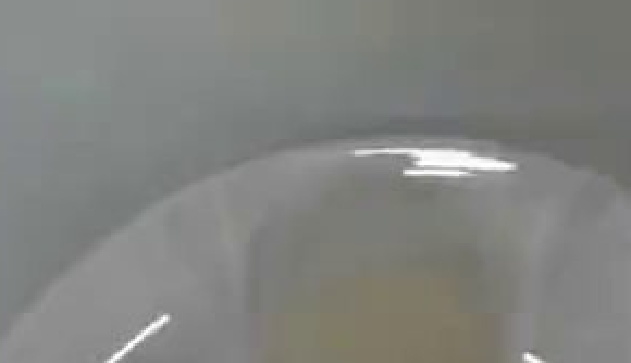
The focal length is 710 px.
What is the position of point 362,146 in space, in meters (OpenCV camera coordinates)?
(0.014, -0.010, 0.210)

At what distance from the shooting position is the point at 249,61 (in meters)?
0.242

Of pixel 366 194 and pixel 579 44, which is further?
pixel 579 44

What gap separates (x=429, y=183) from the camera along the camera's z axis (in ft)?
0.695

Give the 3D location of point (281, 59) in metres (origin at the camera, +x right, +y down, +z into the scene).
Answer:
(-0.011, -0.040, 0.242)

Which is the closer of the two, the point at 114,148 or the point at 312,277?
the point at 312,277

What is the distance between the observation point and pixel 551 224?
0.213 metres

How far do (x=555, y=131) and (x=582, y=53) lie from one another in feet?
0.092

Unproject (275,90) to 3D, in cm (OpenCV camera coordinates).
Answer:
(-1.3, -3.0, 24.1)

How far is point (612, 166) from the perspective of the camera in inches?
9.25

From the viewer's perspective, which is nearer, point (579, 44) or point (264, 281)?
point (264, 281)

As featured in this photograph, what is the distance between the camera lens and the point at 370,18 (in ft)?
0.794

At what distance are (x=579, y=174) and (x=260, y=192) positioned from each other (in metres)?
0.095

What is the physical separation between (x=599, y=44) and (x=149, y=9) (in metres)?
0.152

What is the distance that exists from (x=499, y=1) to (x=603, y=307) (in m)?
0.107

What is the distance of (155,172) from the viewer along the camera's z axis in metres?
0.241

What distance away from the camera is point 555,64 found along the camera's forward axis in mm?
239

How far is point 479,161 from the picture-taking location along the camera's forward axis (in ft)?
0.686

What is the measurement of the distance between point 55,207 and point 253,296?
0.248 feet

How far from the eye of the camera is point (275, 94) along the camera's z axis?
0.241m

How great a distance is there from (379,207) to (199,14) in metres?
0.091
